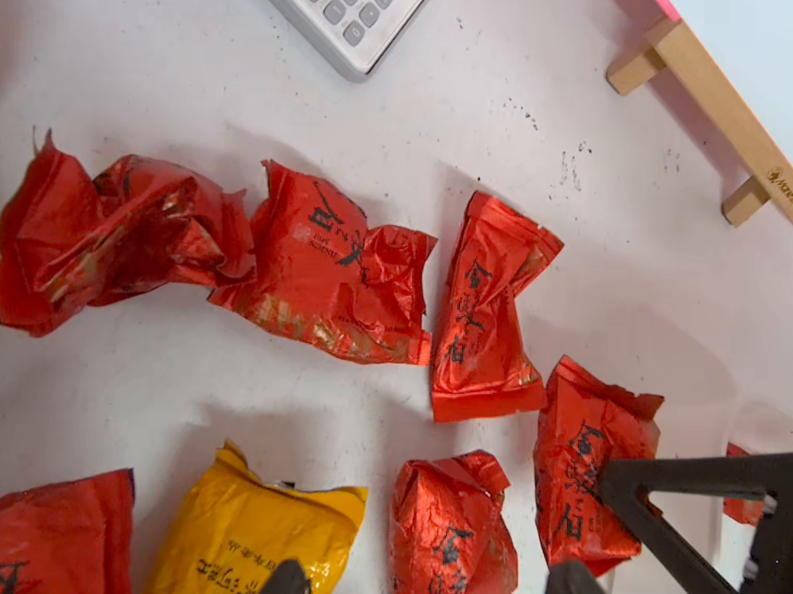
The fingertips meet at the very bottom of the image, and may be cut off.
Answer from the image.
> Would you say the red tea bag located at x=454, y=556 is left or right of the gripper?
To line up with the red tea bag located at x=454, y=556, the gripper must shift right.
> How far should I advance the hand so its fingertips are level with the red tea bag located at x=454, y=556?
Only counting the approach direction, the red tea bag located at x=454, y=556 is forward of the fingertip plane by 7.5 cm.
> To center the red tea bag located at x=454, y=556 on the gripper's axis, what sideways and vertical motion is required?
The sideways and vertical offset from the gripper's axis to the red tea bag located at x=454, y=556 is 1.1 cm right and 8.6 cm down.
